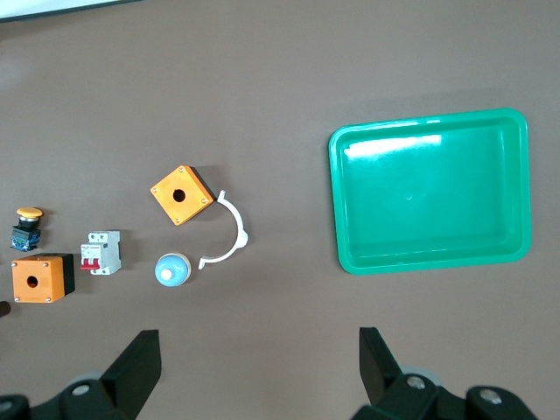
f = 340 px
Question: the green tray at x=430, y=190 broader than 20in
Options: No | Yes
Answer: No

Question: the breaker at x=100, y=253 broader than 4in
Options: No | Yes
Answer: No

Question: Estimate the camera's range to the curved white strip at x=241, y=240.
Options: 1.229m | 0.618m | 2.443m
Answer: 0.618m

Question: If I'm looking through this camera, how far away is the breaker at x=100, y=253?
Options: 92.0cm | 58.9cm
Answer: 58.9cm

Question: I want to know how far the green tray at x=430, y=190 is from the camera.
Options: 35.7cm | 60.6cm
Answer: 60.6cm

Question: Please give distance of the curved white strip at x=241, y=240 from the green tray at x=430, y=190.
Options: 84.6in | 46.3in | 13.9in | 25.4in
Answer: 13.9in

